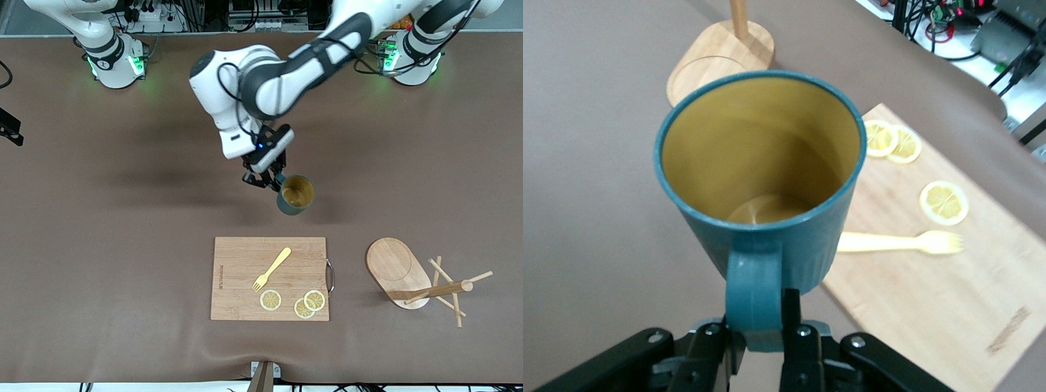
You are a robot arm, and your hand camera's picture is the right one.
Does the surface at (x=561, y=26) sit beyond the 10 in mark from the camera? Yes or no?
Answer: Yes
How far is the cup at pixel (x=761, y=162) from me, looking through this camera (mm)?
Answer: 180 mm
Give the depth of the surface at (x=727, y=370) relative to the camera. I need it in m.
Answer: 0.112 m
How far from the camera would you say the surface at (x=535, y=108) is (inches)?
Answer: 18.6 in
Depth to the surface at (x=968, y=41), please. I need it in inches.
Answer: 22.2 in
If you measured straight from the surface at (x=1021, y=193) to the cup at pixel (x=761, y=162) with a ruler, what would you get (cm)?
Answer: 40.7 cm
